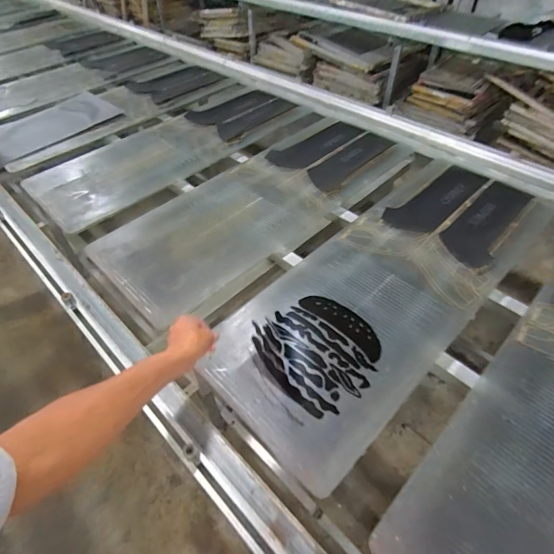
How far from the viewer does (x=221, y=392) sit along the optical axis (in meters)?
0.772

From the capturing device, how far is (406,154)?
133.4 centimetres

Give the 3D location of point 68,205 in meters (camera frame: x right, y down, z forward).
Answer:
(-0.678, -0.232, 1.184)

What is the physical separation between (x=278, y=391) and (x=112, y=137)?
1285 mm

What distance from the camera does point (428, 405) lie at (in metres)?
1.500

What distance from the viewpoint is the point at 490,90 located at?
211.6 centimetres

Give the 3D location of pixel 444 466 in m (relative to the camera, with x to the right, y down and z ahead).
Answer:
(0.288, 0.327, 0.659)

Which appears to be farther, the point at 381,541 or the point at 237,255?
the point at 237,255

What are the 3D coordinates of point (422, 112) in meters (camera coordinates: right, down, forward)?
(0.895, -1.014, 2.333)

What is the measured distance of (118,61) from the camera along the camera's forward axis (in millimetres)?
2007

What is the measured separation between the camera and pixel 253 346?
820 mm

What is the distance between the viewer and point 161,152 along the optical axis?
1.377 meters

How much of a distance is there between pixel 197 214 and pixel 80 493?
1066 millimetres

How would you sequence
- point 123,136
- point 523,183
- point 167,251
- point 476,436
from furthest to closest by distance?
point 123,136, point 523,183, point 167,251, point 476,436

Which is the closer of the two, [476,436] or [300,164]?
[476,436]

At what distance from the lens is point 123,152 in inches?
54.87

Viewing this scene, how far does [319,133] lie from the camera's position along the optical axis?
4.674 ft

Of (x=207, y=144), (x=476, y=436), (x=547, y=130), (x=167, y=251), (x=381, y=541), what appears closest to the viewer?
(x=381, y=541)

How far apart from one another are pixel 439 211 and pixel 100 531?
1491 mm

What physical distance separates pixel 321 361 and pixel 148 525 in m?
0.959

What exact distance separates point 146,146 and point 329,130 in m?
0.706

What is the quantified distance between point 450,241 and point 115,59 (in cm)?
202.7

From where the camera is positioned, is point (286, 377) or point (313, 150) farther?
point (313, 150)
